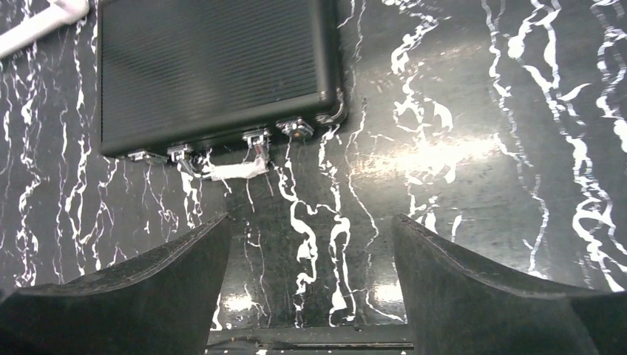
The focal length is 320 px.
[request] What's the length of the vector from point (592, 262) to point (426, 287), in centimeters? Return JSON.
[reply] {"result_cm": 25.4}
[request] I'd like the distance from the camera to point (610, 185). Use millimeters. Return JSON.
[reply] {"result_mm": 264}
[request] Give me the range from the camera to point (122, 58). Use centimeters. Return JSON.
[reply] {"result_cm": 37.9}
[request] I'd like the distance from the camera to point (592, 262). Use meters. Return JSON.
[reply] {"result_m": 0.262}
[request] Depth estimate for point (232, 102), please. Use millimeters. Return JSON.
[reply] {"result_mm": 319}
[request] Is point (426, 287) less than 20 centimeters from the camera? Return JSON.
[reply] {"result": true}
